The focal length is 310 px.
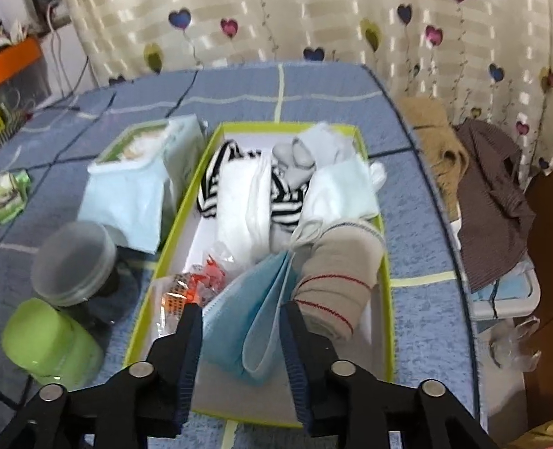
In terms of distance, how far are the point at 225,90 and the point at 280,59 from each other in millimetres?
238

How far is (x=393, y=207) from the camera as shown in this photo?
0.875ft

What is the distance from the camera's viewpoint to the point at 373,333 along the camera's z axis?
0.182m

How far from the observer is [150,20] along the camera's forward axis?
49.6 cm

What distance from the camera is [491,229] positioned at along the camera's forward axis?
1.772ft

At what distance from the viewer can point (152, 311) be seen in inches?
7.19

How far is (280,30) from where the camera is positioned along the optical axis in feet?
1.863

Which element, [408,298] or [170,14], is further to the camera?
[170,14]

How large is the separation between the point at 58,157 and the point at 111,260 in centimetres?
33.0

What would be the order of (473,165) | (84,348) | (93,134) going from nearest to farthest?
(84,348), (93,134), (473,165)

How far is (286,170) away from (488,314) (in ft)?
1.930

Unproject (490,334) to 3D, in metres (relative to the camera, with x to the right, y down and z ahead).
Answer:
(0.744, 0.358, 0.797)

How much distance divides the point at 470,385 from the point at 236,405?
0.516 feet

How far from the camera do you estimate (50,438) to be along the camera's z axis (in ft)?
0.133

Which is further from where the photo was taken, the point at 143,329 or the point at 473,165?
the point at 473,165

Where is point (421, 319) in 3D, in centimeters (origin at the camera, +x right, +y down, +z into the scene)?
(10.6, 6.6, 19.4)

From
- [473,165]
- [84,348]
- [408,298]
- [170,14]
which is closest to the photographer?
[84,348]

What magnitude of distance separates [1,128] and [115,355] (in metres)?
0.783

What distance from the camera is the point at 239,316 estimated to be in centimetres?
16.9

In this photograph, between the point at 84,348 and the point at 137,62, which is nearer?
the point at 84,348

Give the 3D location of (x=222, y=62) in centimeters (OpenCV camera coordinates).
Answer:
(-10.7, -35.3, 58.5)

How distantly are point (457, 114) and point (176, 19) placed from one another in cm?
72.0

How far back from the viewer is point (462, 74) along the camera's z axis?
594 mm
